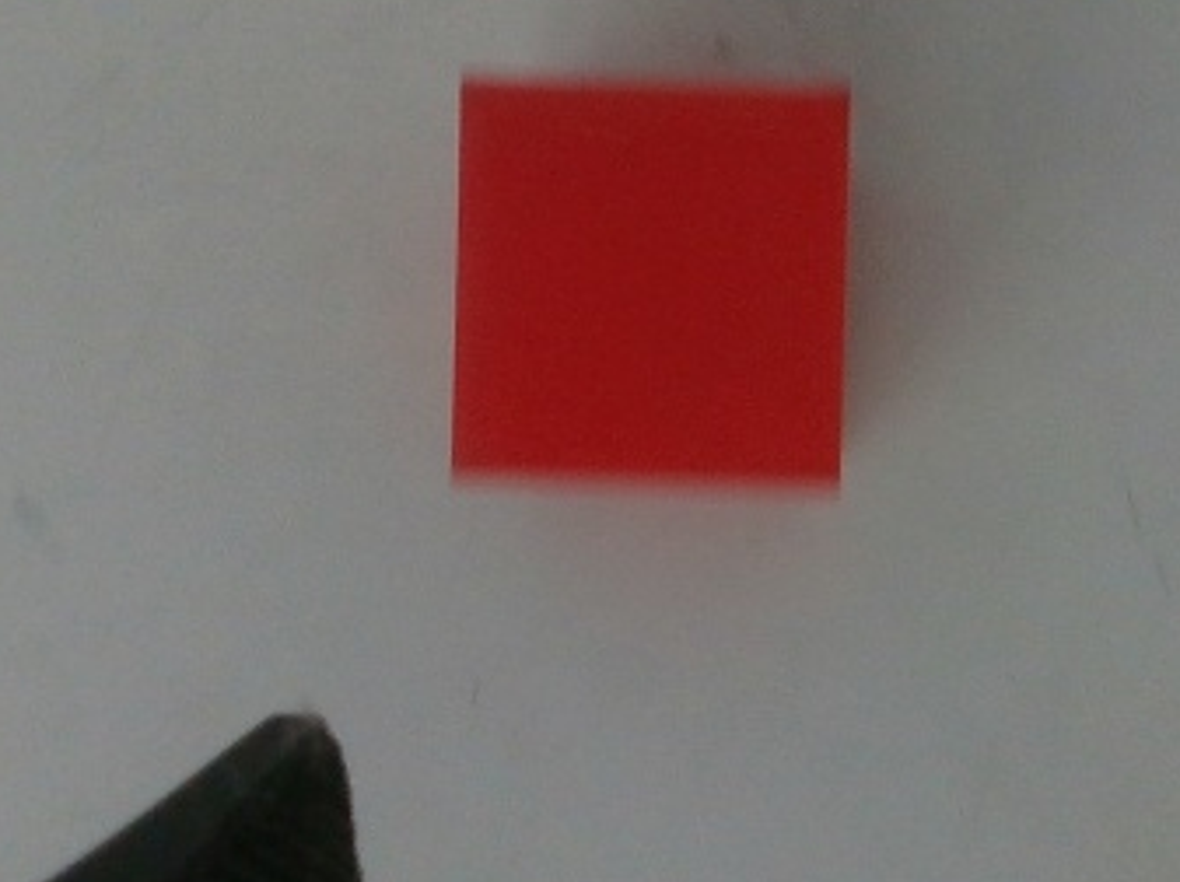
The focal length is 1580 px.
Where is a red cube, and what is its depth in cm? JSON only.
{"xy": [649, 194], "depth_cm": 20.2}
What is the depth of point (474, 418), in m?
0.20
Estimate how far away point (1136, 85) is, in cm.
25.3
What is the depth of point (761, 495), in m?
0.25
